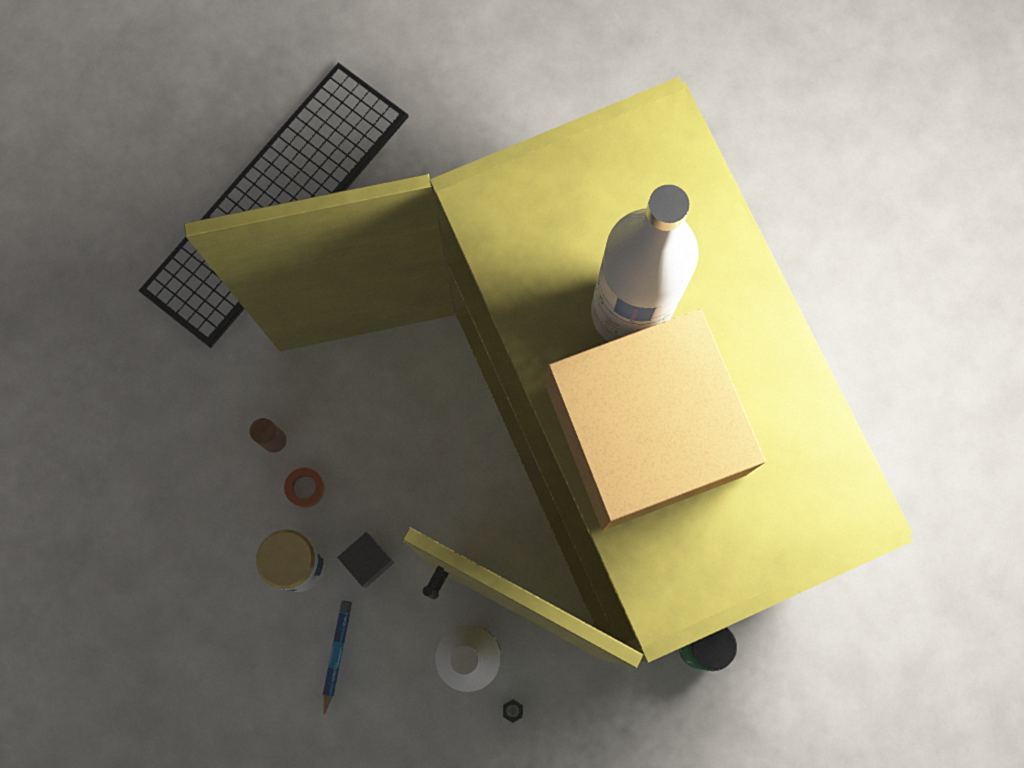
Am I right that the cylinder at (268, 435) is closer to the camera than the box at (652, 419), or not? -> No.
Am I right that the surface at (569, 547) is closer to the camera than the surface at (716, 179), or not? -> No.
Am I right that the block at (365, 560) is closer to the camera than the surface at (832, 533), or not? -> No.
Am I right that the surface at (809, 558) is closer to the camera than the marker at (336, 653), or not? -> Yes.
I'm trying to tell which is farther from the camera, the surface at (176, 242) or the surface at (447, 664). -> surface at (176, 242)
How far into the scene is the surface at (358, 77), counting from the camera in m? Digits only. -> 1.77
Distance, the surface at (716, 179) to the marker at (336, 653) in m? Digits only. -> 0.80
